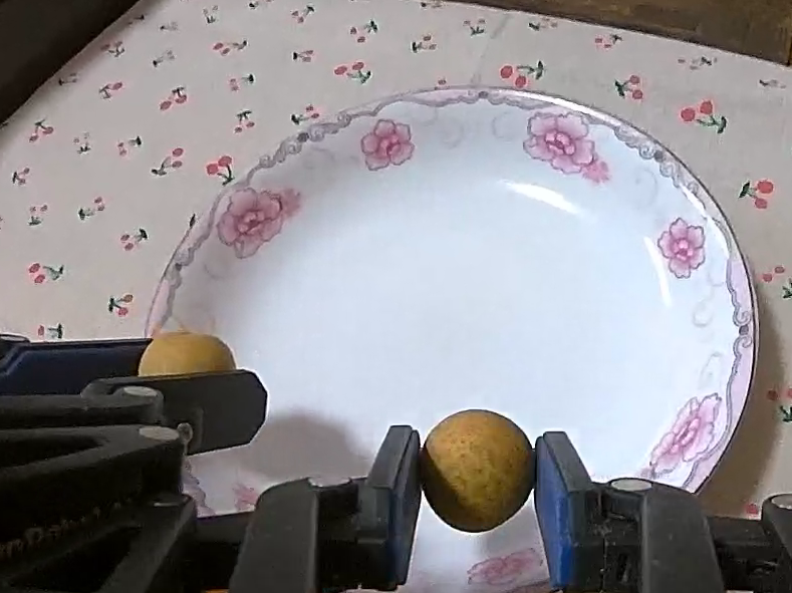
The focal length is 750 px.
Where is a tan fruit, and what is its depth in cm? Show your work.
Pixel: (475, 457)
Edges: (477, 409), (477, 531)
Size in pixels = 531 - 409 = 122 px
Actual size ≈ 2.4 cm
Distance = focal length × actual size / size in pixels = 750 × 2.4 / 122 = 14.8 cm
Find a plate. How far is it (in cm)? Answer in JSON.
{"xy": [425, 258], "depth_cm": 26.6}
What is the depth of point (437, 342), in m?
0.247
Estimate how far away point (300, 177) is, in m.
0.273
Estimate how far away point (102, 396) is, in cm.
13.5
